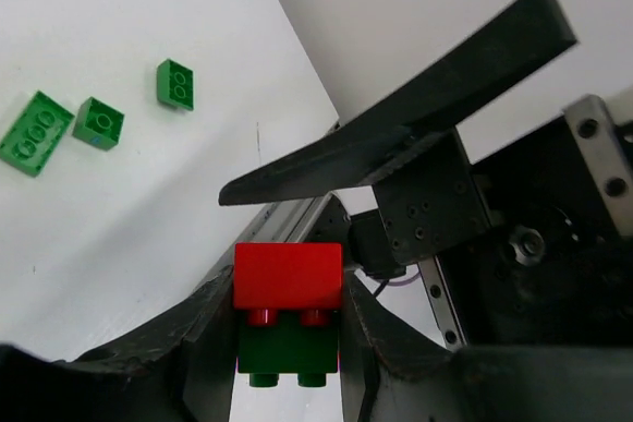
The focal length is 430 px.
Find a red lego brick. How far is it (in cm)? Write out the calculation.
Position in the image: (290, 276)
Endpoints: (234, 276), (342, 276)
Size in pixels = 342 - 234 = 108 px
Physical size ≈ 3.2 cm
Distance from the camera = focal length * physical size / size in pixels = 430 * 3.2 / 108 = 12.7 cm
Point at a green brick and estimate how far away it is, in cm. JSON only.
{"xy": [26, 147], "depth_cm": 32.4}
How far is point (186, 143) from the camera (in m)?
0.459
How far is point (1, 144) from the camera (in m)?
0.307
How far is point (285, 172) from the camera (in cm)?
14.9
